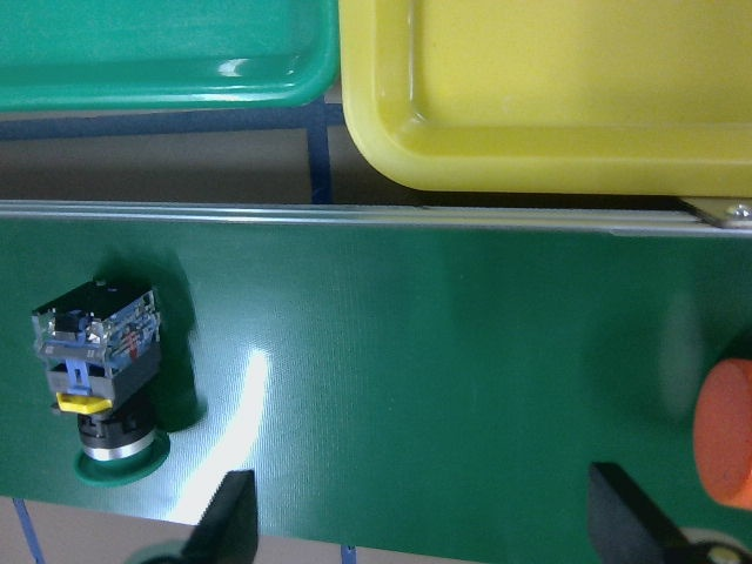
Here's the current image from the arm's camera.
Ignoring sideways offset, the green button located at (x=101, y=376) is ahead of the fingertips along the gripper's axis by 4.5 centimetres.
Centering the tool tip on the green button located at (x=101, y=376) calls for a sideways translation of 11.5 centimetres to the left.
